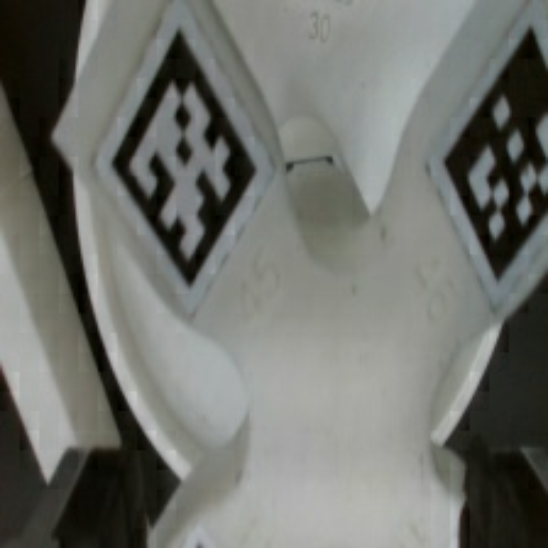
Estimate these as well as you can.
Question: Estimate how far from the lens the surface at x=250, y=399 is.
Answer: 85 mm

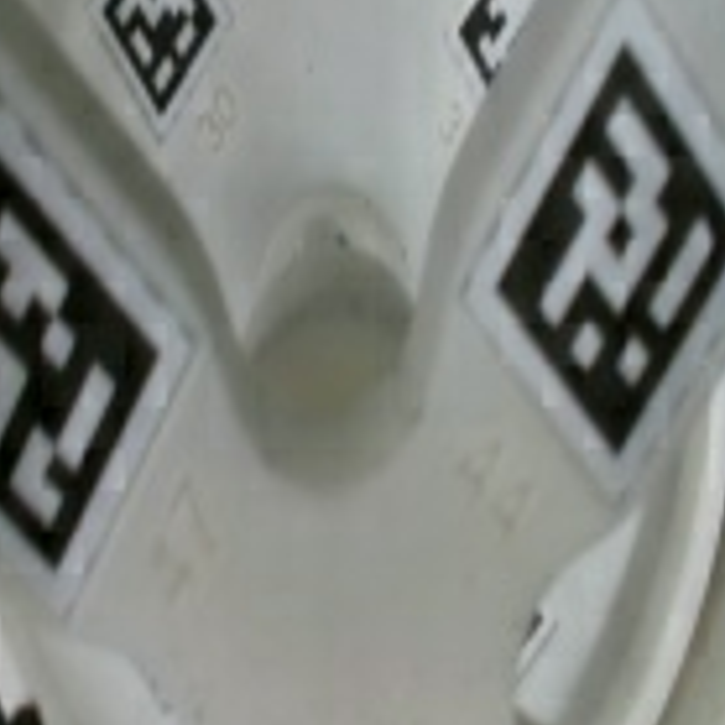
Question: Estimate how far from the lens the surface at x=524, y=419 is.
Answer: 90 mm

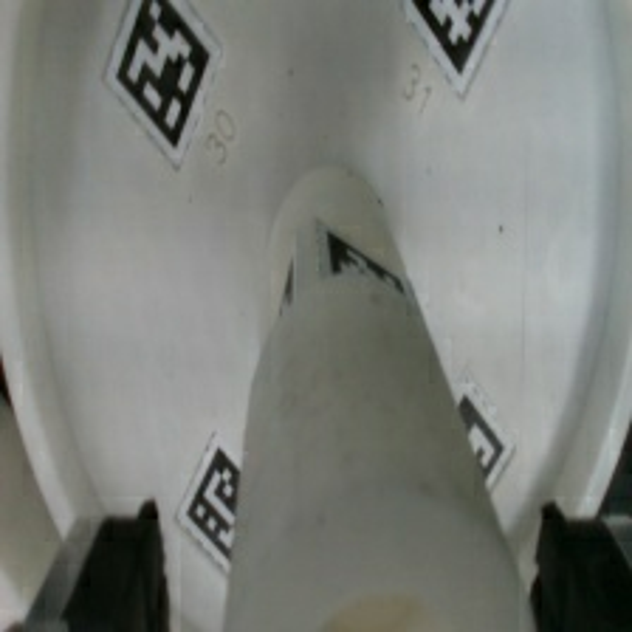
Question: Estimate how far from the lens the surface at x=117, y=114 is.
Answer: 133 mm

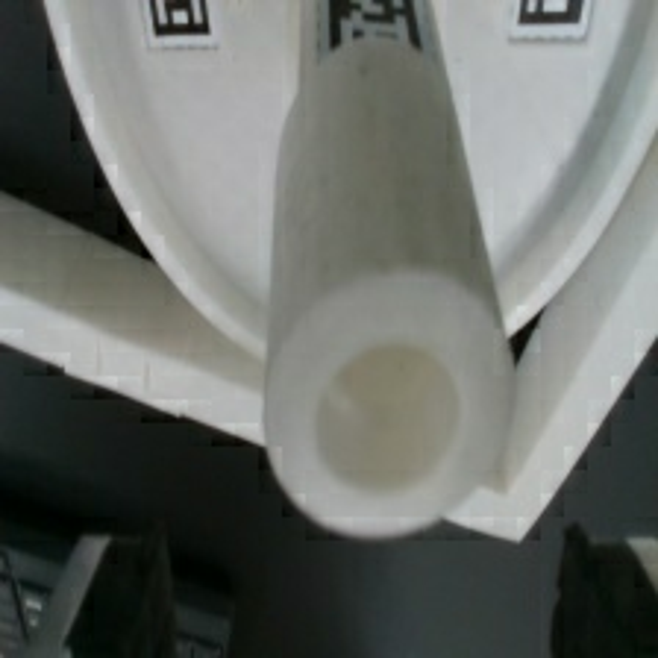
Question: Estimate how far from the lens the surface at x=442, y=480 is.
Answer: 85 mm

